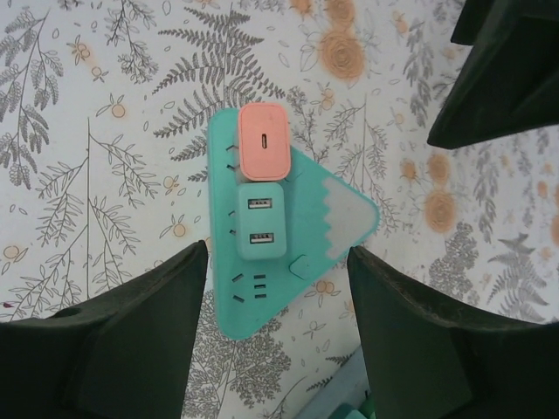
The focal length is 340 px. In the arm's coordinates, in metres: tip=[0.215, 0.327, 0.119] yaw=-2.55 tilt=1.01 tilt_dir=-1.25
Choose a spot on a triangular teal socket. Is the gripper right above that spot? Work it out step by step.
Triangular teal socket: pixel (349, 219)
Spot straight below the gripper: (254, 249)
Gap right in the image ≈ 0.080 m
Gap up in the image ≈ 0.020 m
Image right, in the arm's axes = (cos(yaw), sin(yaw)) = (cos(-2.55), sin(-2.55)) = (-0.830, -0.558)
Image up, in the arm's axes = (-sin(yaw), cos(yaw)) = (0.558, -0.830)
Move = gap right * image right + gap up * image up = 0.080 * (-0.830, -0.558) + 0.020 * (0.558, -0.830) = (-0.055, -0.061) m
New position = tip + move = (0.215, 0.327) + (-0.055, -0.061) = (0.160, 0.266) m
Distance to move = sqrt((-0.055)^2 + (-0.061)^2) = 0.082 m
Lined up (within 0.02 m)? 0.082 >= 0.02, so no
